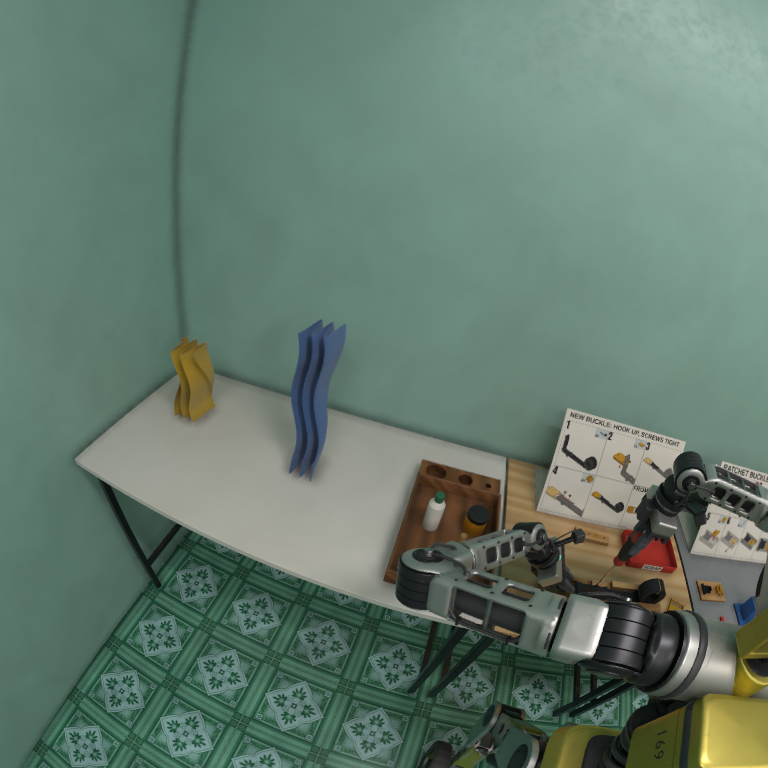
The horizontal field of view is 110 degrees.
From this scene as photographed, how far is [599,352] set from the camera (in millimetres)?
977

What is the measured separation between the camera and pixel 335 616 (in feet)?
4.74

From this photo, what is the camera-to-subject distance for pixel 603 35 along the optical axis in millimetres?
573

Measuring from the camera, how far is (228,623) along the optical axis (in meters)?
1.32

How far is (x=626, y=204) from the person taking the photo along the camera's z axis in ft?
2.53

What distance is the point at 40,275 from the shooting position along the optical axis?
694 mm

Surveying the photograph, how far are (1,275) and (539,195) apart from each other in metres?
1.28

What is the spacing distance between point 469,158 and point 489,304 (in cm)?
37.9

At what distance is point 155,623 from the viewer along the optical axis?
1234 mm

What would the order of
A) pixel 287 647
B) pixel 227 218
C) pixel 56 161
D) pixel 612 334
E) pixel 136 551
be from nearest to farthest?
pixel 56 161, pixel 612 334, pixel 227 218, pixel 136 551, pixel 287 647

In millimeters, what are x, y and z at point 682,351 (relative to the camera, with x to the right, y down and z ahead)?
(832, -91, 894)

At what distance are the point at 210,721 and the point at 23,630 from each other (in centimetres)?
71.4

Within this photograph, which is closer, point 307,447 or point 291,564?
point 291,564

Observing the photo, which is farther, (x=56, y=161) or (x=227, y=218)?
(x=227, y=218)

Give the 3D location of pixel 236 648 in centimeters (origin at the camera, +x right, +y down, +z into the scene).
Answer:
(-57.3, 102.7, 124.1)

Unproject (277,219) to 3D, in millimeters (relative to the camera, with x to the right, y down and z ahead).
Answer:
(-302, -467, 1041)

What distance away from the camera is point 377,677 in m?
1.24

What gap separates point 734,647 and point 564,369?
837 millimetres

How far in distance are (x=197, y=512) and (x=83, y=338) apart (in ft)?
1.92

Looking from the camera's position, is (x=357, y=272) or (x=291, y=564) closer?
(x=291, y=564)

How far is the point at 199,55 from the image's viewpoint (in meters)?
0.82

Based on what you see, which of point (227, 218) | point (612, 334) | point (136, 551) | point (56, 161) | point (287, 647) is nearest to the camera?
point (56, 161)

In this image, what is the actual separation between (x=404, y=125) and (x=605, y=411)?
95.9 cm
